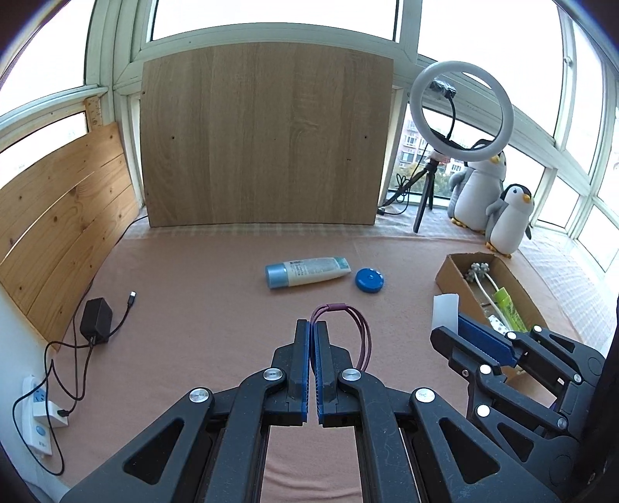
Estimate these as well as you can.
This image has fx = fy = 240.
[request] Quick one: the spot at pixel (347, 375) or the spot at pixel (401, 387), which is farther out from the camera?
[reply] The spot at pixel (401, 387) is further.
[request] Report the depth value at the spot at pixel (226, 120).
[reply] Maybe 0.390 meters.
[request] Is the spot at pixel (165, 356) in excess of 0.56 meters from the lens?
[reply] No
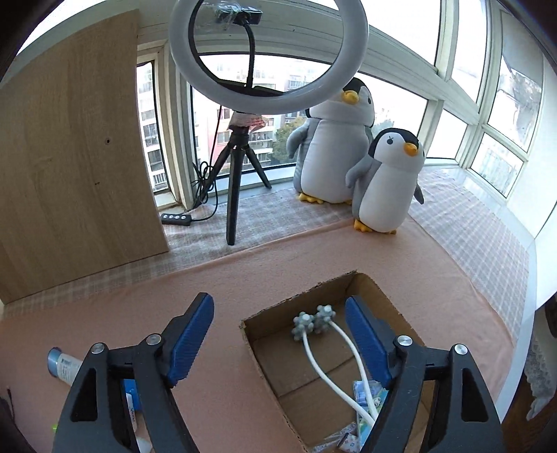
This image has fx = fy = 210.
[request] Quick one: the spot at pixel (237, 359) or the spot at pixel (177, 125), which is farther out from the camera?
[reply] The spot at pixel (177, 125) is further.
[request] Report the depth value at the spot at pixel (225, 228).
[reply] Maybe 0.387 meters.
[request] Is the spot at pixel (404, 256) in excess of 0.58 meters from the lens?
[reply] No
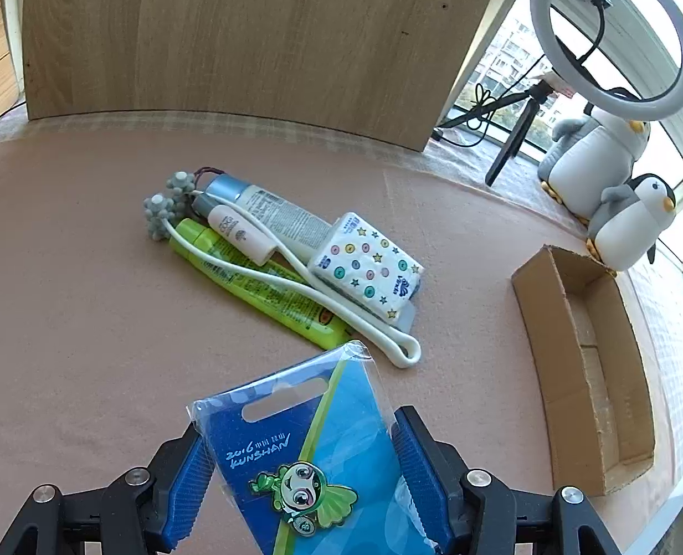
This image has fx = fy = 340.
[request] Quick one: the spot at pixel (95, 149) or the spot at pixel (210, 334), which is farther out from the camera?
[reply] The spot at pixel (95, 149) is further.
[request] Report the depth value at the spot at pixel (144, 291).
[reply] Maybe 0.217 meters.
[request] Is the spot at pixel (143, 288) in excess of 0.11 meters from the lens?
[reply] Yes
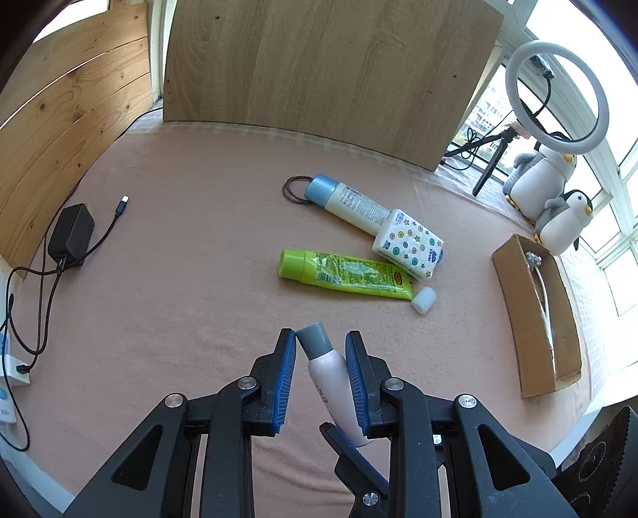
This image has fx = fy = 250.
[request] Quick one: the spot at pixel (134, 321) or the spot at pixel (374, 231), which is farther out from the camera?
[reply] The spot at pixel (374, 231) is further.
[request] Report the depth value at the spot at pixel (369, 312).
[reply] Maybe 0.240 meters.
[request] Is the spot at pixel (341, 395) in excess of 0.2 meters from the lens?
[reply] No
